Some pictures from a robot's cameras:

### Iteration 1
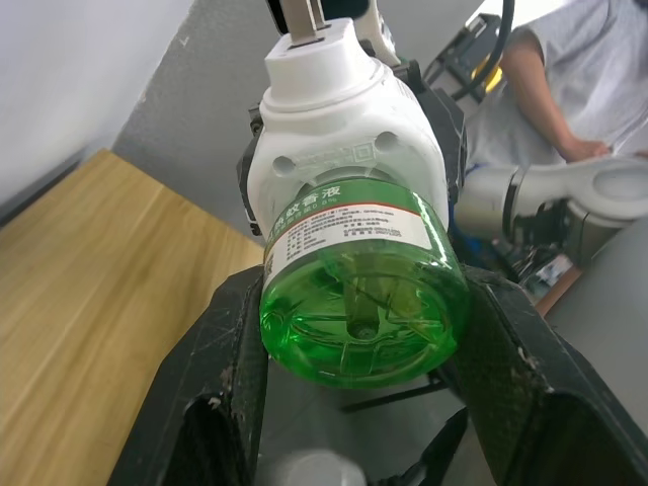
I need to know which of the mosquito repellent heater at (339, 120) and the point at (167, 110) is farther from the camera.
the point at (167, 110)
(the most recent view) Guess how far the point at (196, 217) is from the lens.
~51.6 cm

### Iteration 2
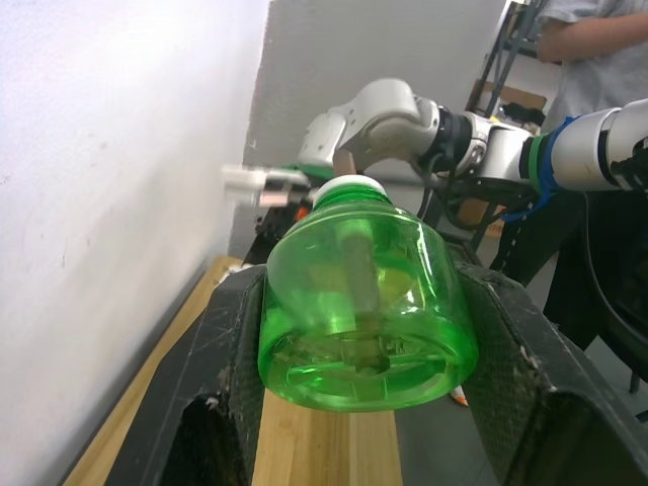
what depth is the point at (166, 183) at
~40.1 cm
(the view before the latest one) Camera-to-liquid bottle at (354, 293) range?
~7.3 cm
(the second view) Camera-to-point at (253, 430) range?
~7.3 cm
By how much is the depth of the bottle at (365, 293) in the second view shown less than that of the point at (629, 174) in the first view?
19.4 cm
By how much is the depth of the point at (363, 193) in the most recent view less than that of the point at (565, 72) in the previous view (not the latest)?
84.6 cm
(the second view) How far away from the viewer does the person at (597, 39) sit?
~88.2 cm
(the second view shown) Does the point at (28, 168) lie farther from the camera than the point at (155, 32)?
no
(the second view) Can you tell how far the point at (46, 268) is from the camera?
~25.3 cm
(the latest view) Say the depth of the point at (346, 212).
~8.4 cm
